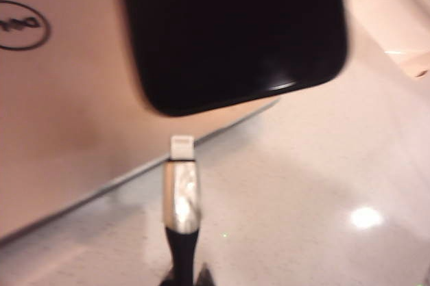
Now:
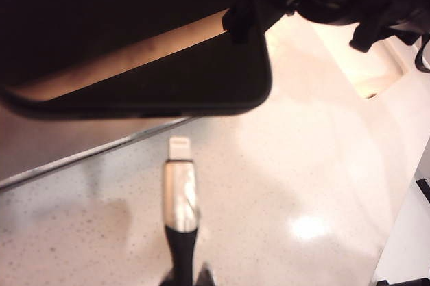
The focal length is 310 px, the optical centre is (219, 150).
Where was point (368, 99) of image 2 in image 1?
[419, 77]
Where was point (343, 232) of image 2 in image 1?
[399, 215]
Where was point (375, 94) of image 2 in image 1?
[426, 71]
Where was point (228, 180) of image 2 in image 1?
[276, 173]
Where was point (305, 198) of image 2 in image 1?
[355, 184]
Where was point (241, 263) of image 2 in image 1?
[296, 248]
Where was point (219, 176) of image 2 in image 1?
[268, 170]
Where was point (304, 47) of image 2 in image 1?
hidden
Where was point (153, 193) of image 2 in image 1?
[211, 190]
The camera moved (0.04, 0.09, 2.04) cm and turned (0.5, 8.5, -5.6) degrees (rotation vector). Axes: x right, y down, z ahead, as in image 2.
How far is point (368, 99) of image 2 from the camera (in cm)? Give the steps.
In image 1: (419, 77)
Lens distortion: small
Corrected for the turn = (419, 77) rotated by (-0.5, -8.5, 5.6) degrees = (364, 102)
Parallax in x = 364 − 368 = -4 px, too small to triangulate
Depth ≈ 51.9 cm
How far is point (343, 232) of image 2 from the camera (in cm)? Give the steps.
In image 1: (399, 215)
Lens distortion: small
Corrected for the turn = (399, 215) rotated by (-0.5, -8.5, 5.6) degrees = (336, 227)
Parallax in x = 336 − 343 = -7 px, too small to triangulate
Depth ≈ 29.7 cm
